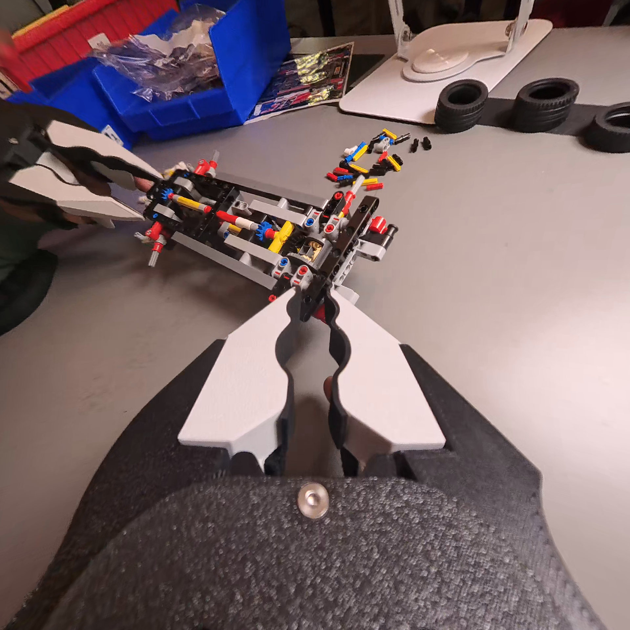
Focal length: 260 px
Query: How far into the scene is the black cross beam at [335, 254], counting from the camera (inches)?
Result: 6.1 inches
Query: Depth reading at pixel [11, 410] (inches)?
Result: 9.1 inches
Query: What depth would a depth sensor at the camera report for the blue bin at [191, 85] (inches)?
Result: 15.2 inches
